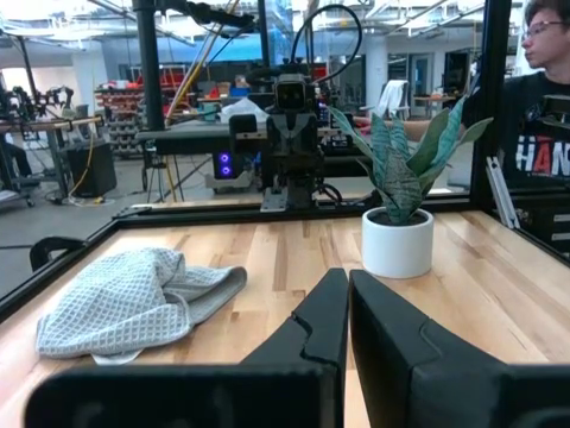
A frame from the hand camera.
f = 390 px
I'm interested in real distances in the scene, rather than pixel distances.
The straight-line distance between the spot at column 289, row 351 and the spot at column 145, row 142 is 115cm.
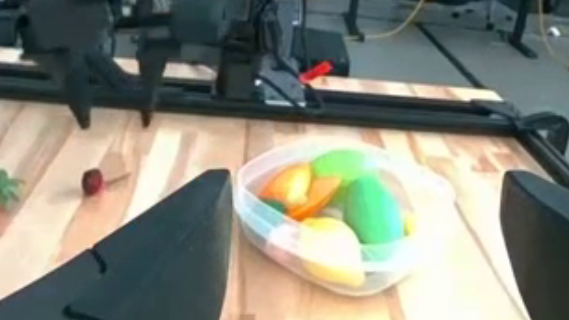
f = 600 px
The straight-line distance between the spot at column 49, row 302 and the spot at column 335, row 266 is 39cm.
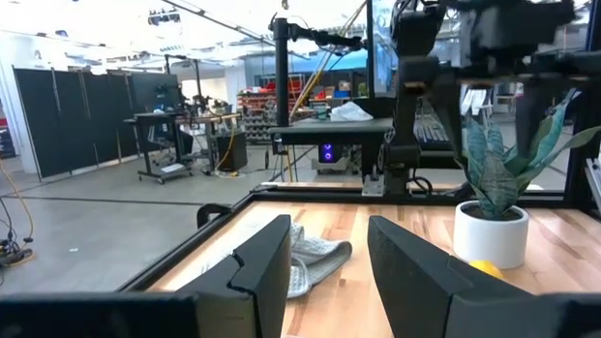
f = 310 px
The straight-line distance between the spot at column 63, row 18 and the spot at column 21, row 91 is 122cm.
